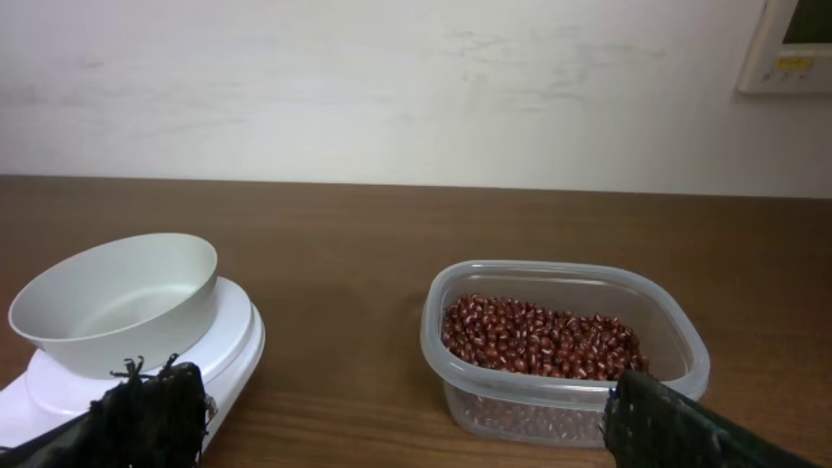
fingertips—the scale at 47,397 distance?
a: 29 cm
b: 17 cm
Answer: a
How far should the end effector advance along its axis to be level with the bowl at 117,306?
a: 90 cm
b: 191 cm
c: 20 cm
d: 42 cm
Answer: c
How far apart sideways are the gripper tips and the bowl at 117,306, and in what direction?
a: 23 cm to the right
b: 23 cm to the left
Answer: b
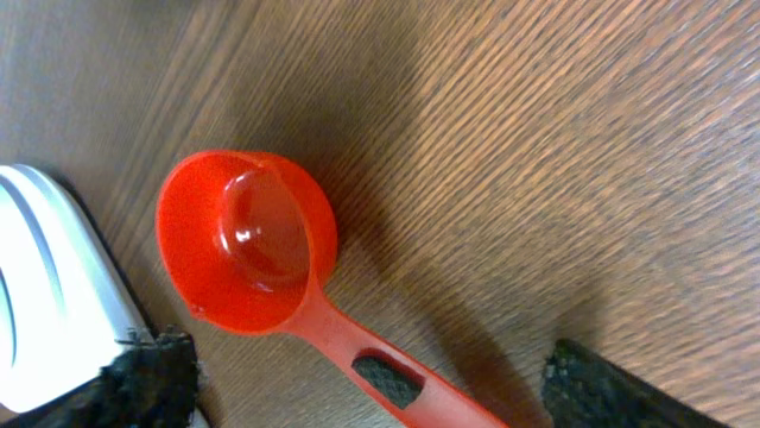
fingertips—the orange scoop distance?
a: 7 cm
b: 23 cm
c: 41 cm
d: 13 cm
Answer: a
